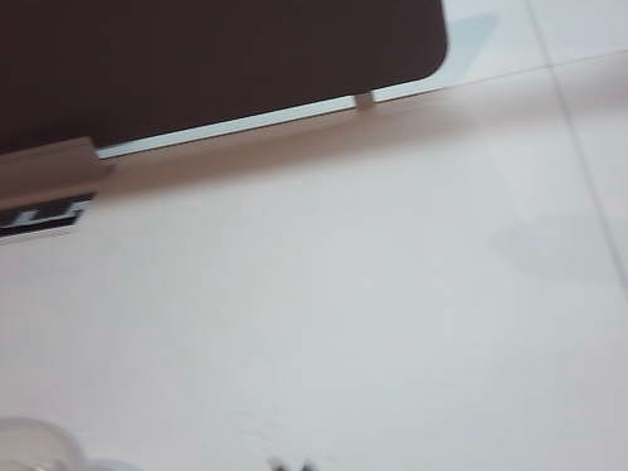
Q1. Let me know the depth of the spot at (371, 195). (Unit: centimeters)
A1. 51.9 centimetres

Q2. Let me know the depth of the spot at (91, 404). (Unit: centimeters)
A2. 42.3 centimetres

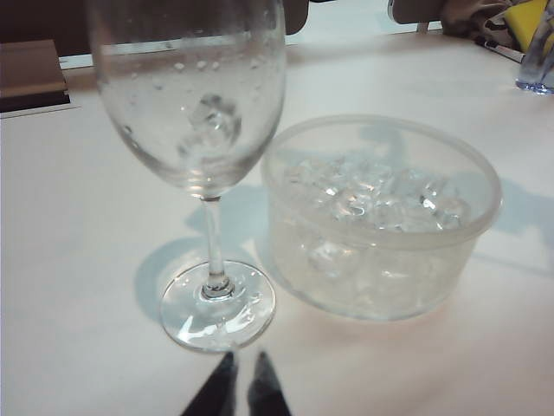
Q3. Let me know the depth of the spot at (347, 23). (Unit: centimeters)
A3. 89.8 centimetres

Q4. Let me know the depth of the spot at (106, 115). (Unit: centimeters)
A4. 47.2 centimetres

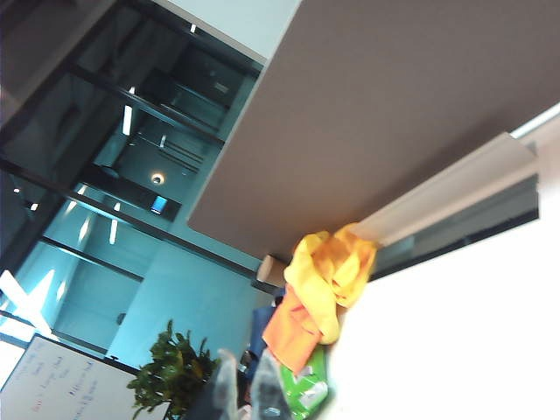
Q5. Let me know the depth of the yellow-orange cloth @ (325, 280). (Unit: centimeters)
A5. 77.8 centimetres

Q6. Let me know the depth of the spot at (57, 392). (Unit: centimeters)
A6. 219.7 centimetres

